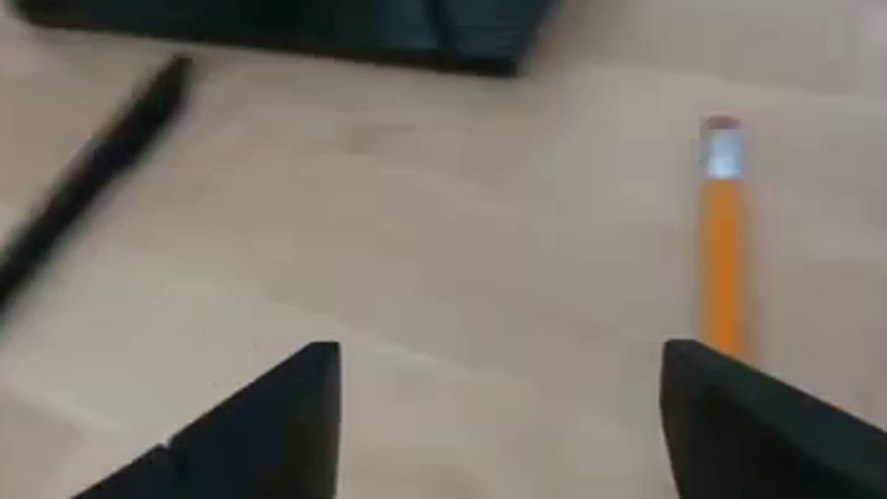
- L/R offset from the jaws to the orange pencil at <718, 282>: 5.1 centimeters to the right.
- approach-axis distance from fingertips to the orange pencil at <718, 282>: 5.9 centimeters.
